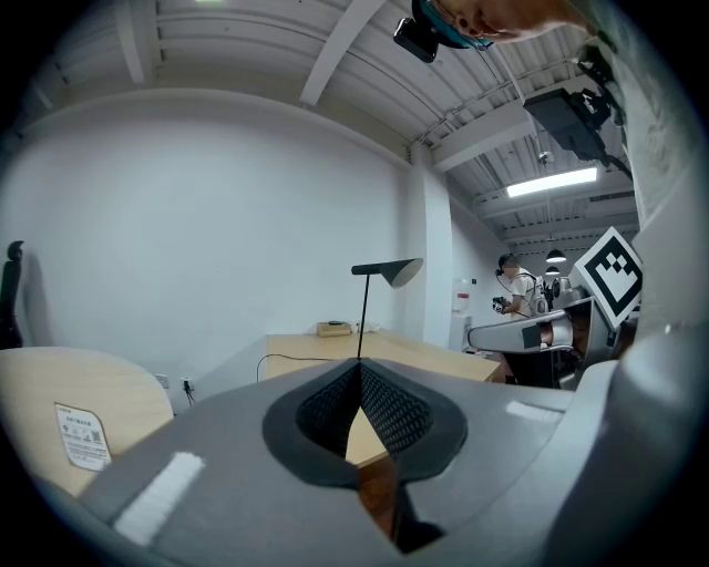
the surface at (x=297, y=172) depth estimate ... 114.7 centimetres
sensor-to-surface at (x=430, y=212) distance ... 161.9 centimetres
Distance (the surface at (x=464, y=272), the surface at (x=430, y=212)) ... 141.5 centimetres
